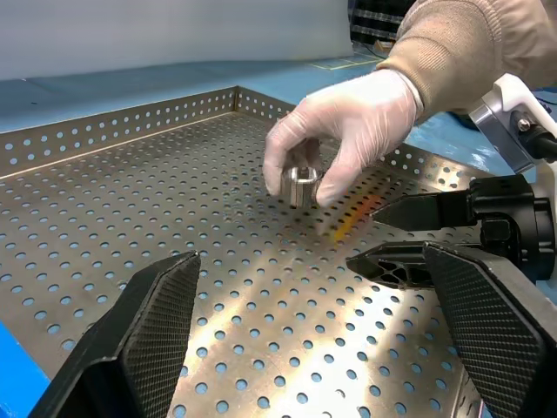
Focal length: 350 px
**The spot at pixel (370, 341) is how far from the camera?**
About 21.7 cm.

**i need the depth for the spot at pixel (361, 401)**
About 18.5 cm.

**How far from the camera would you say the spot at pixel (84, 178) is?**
About 33.2 cm.

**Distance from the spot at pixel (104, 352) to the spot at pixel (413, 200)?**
About 24.2 cm.

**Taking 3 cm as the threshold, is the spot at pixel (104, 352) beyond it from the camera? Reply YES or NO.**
YES.

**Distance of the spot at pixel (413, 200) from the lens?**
About 25.8 cm.

